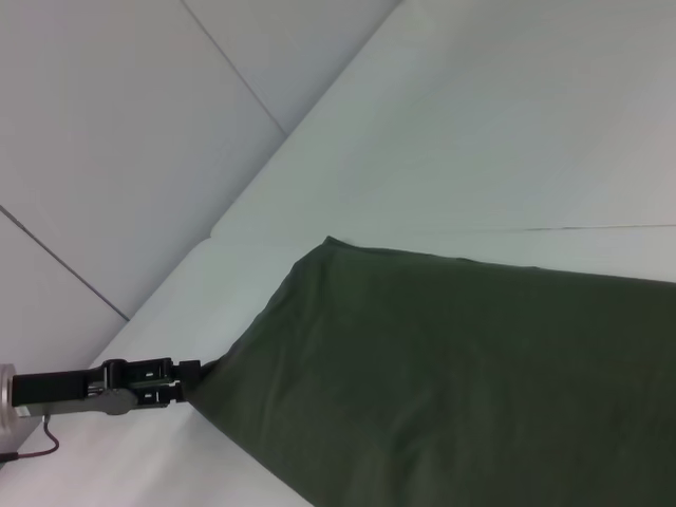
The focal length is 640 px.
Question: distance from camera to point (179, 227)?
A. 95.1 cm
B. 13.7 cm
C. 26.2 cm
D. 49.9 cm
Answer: A

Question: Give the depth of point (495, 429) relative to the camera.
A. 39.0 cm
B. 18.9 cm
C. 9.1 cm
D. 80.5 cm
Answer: A

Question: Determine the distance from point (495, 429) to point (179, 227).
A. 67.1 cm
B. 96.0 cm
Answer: A

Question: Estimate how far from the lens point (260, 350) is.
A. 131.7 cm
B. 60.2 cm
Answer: B

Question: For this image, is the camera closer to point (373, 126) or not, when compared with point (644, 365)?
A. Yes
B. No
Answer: B

